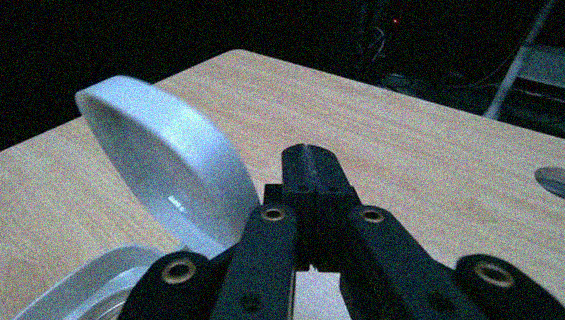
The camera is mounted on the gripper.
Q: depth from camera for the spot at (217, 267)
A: 0.064 metres
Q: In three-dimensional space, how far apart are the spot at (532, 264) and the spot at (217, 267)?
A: 0.267 metres
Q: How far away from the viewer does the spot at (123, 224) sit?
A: 0.271 metres
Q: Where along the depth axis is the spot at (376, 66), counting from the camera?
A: 1.939 metres
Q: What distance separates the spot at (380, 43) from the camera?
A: 1.936 metres
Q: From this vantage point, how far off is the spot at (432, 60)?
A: 1.799 metres
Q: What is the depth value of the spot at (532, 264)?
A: 0.223 metres
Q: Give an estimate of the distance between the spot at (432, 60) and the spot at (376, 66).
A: 0.336 metres
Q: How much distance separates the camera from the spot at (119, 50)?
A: 0.748 metres
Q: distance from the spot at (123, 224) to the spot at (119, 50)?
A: 0.650 metres
